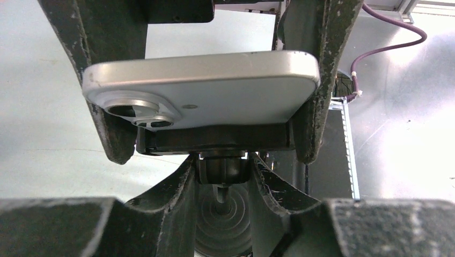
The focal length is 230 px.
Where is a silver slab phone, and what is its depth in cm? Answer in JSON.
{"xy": [243, 88], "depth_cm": 6.9}
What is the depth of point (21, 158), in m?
0.345
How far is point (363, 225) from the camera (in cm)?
3.1
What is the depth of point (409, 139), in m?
0.359
